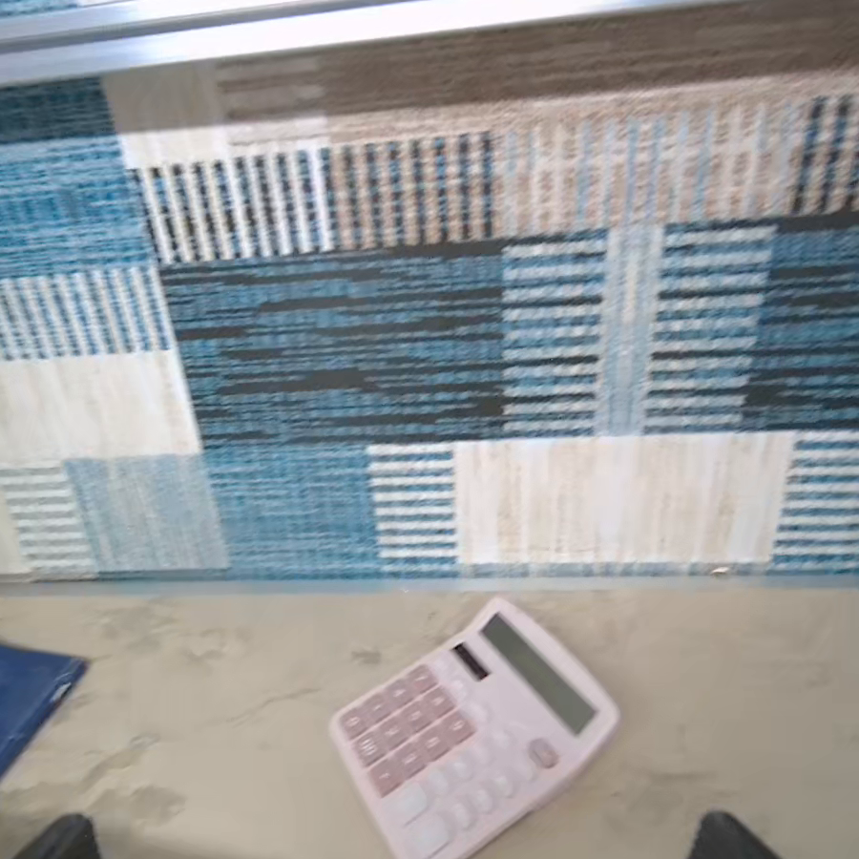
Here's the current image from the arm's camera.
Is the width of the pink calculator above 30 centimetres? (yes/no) No.
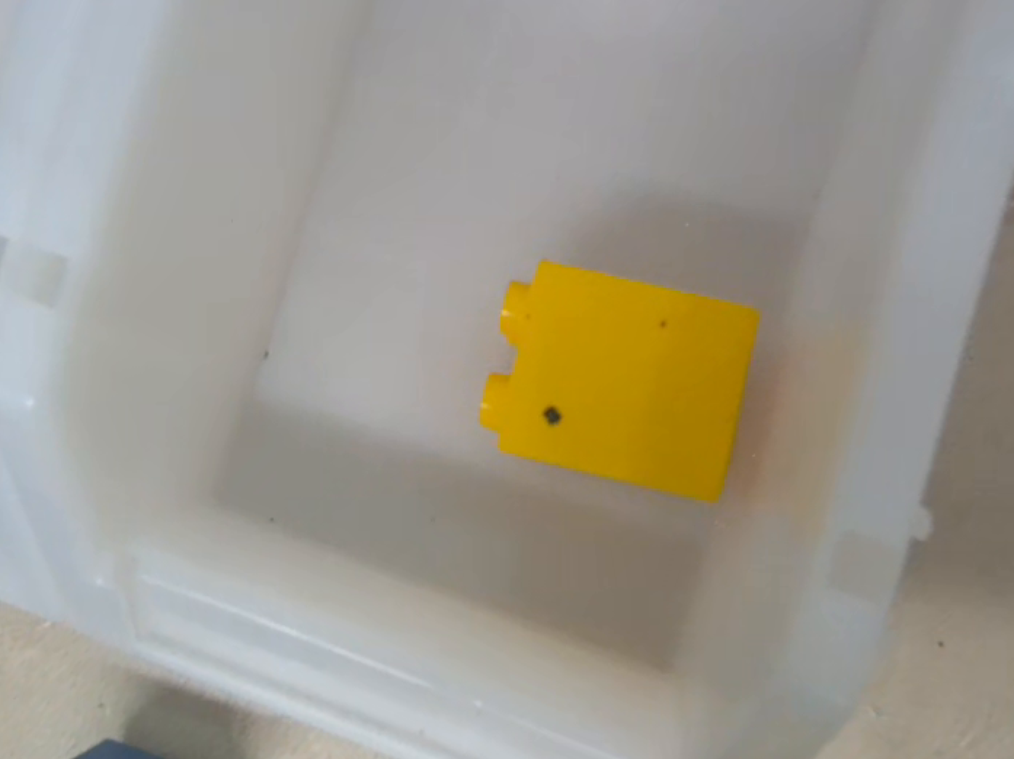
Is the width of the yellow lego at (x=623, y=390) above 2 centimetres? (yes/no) Yes.
